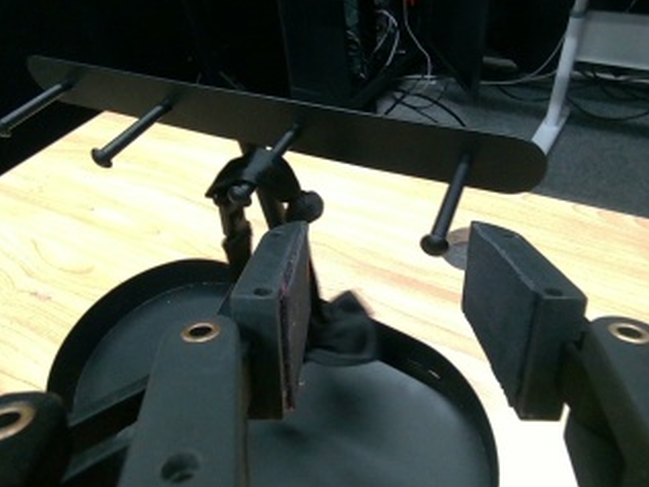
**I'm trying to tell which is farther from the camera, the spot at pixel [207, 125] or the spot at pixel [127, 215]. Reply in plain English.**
Farther: the spot at pixel [127, 215]

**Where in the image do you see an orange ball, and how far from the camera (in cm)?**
I can't tell, because I don't see any orange ball.

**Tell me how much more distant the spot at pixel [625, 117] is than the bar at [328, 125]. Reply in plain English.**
That's about 134.5 cm.

